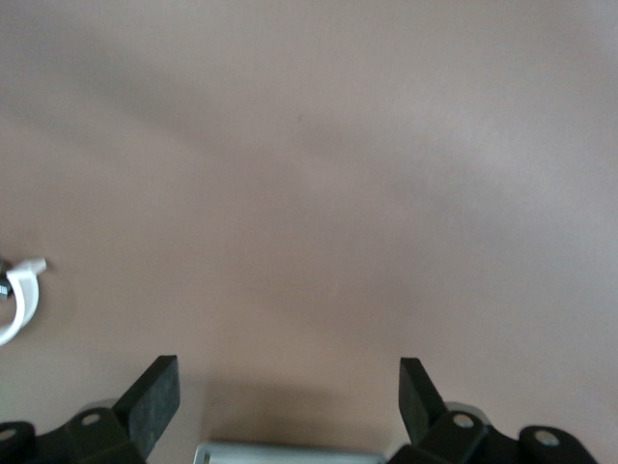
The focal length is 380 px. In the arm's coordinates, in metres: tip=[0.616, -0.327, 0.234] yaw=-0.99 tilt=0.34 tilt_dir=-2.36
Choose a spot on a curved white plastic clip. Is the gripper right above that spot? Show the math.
Curved white plastic clip: at (22, 275)
Spot straight below the gripper: (283, 202)
Error right in the picture: about -0.267 m
Error up in the picture: about -0.060 m
Picture right, in the arm's axes = (cos(yaw), sin(yaw)) = (cos(-0.99), sin(-0.99)) = (0.549, -0.836)
Picture up, in the arm's axes = (-sin(yaw), cos(yaw)) = (0.836, 0.549)
Move = error right * picture right + error up * picture up = -0.267 * (0.549, -0.836) + (-0.060) * (0.836, 0.549) = (-0.197, 0.190) m
New position = tip + move = (0.616, -0.327) + (-0.197, 0.190) = (0.419, -0.137) m
Distance to move = sqrt((-0.197)^2 + 0.190^2) = 0.274 m
Lined up (within 0.02 m)? 0.274 >= 0.02, so no
